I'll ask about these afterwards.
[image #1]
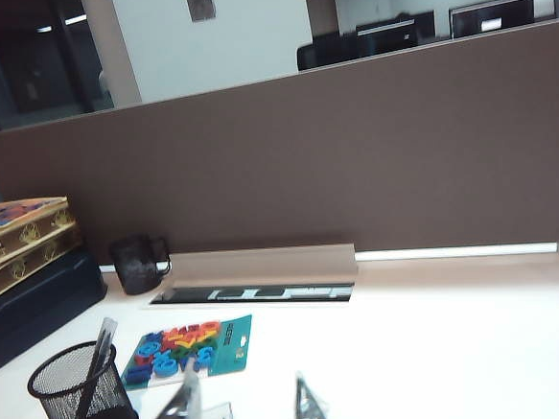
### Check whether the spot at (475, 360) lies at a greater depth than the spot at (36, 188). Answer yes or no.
no

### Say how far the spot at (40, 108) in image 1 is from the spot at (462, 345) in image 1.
Just about 132.6 inches.

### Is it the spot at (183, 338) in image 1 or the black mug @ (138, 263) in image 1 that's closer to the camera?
The spot at (183, 338) in image 1.

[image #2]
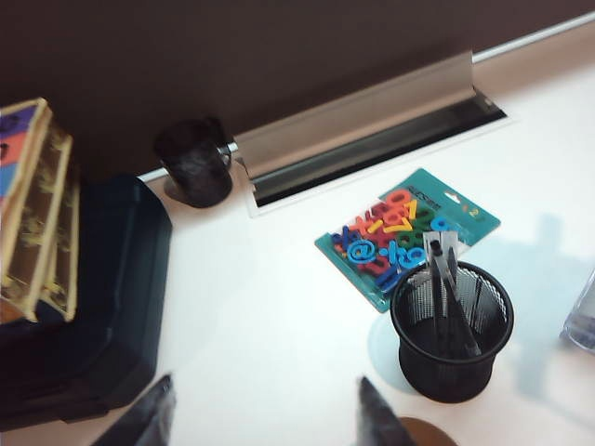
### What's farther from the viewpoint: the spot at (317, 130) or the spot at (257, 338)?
It would be the spot at (317, 130).

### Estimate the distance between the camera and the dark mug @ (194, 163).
Looks like 21.8 inches.

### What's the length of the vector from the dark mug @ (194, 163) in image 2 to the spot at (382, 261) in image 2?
Straight line: 10.8 inches.

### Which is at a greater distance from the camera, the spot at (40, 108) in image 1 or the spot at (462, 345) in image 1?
Probably the spot at (40, 108) in image 1.

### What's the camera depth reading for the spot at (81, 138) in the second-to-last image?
Depth: 33.4 inches.

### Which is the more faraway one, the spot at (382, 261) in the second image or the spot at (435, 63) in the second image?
The farther one is the spot at (435, 63) in the second image.

